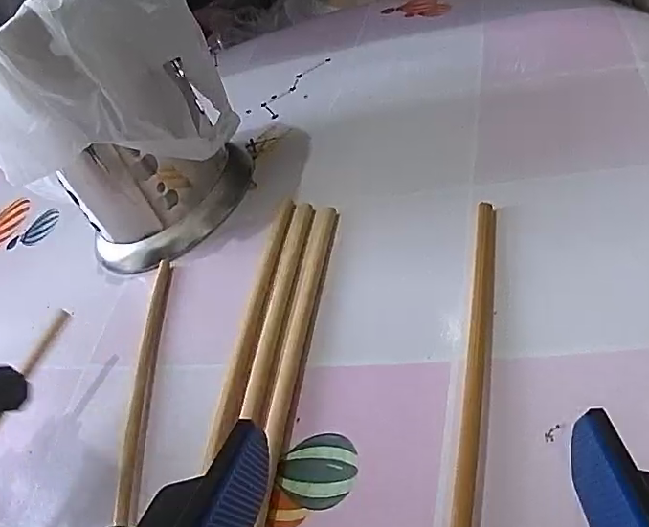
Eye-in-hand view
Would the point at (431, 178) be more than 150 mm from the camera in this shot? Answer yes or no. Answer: Yes.
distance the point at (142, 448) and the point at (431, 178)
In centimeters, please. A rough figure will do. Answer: 19 cm.
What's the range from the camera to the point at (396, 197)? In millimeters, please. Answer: 291 mm.
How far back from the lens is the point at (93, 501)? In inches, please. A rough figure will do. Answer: 9 in.
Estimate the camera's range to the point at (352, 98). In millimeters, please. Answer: 382 mm.
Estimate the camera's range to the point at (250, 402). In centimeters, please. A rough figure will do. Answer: 23 cm.
